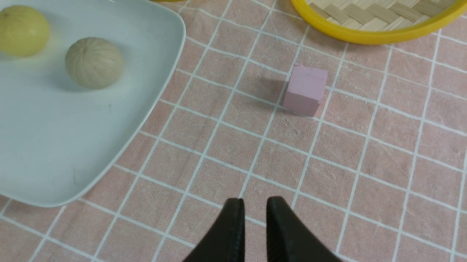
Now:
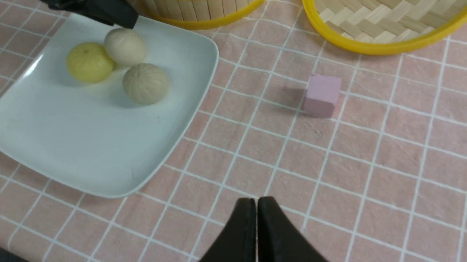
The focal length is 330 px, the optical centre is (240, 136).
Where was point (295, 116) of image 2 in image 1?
[273, 113]
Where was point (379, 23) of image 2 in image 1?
[369, 8]
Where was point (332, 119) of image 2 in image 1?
[314, 118]
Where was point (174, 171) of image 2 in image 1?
[127, 174]
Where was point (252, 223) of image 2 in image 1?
on the gripper
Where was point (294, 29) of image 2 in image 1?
[273, 10]
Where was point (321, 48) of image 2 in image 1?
[303, 35]
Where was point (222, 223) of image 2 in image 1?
[183, 239]
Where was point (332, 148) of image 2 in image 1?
[313, 152]
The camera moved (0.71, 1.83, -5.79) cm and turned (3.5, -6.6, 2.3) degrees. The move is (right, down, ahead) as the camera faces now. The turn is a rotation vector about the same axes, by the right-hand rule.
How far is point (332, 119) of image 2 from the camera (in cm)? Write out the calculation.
Same point in image 1: (314, 118)
Lens distortion: small
With the camera's turn undone = (314, 118) rotated by (-3.5, 6.6, -2.3) degrees = (355, 134)
Shift in x = 355 − 332 = 23 px
Pixels from centre = 355 − 240 = 115 px
Depth = (focal length × move right − pixels from centre × move ahead) ÷ shift = (330 × 0.71 − 115 × (-5.79)) ÷ 23 = (234.3 − (-665.85)) ÷ 23 = 900.15 ÷ 23 = 39.1 cm
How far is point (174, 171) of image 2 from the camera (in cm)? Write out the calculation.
Same point in image 1: (127, 174)
Lens distortion: small
With the camera's turn undone = (127, 174) rotated by (-3.5, 6.6, -2.3) degrees = (169, 197)
Shift in y = 197 − 171 = 26 px
Pixels from centre = 197 − 136 = 61 px
Depth = (focal length × move down − pixels from centre × move ahead) ÷ shift = (330 × 1.83 − 61 × (-5.79)) ÷ 26 = (603.9 − (-353.19)) ÷ 26 = 957.09 ÷ 26 = 36.8 cm
